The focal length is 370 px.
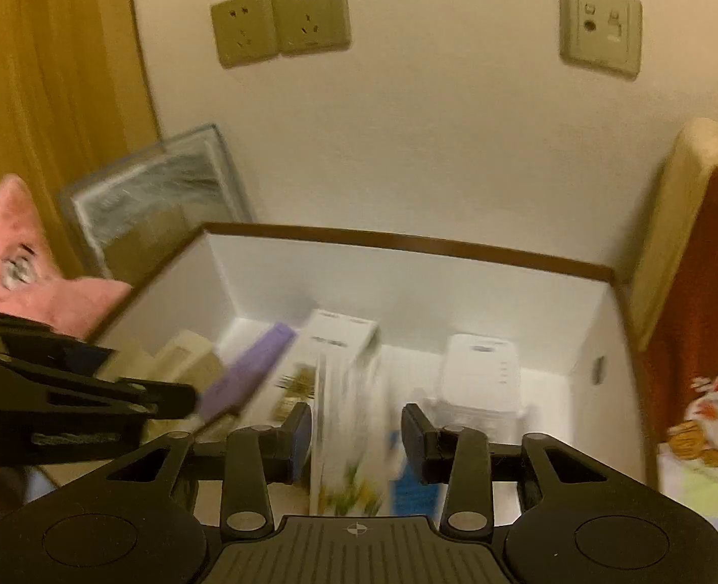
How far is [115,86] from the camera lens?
0.366 meters

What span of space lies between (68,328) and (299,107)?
333 mm

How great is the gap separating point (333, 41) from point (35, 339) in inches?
14.72

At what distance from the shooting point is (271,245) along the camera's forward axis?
305 mm

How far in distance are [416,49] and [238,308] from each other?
0.322m

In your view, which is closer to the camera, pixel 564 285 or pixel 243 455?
pixel 243 455

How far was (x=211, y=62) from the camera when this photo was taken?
1.255ft

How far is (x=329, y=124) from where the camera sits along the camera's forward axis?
400 mm

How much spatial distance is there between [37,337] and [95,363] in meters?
0.040

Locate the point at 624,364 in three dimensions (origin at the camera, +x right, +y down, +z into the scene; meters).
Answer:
(0.154, 0.039, 0.176)

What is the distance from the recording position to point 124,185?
373 mm

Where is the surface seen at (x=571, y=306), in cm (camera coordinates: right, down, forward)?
(15.5, 0.8, 24.4)

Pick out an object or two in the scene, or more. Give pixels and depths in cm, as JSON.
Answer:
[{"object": "blurred white packet", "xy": [348, 427], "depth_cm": 22.9}]

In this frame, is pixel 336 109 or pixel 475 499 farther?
pixel 336 109

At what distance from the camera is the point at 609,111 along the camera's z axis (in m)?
0.282

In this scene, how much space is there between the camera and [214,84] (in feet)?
1.318

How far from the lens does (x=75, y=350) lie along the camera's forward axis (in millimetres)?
155

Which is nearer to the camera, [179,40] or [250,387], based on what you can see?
[250,387]
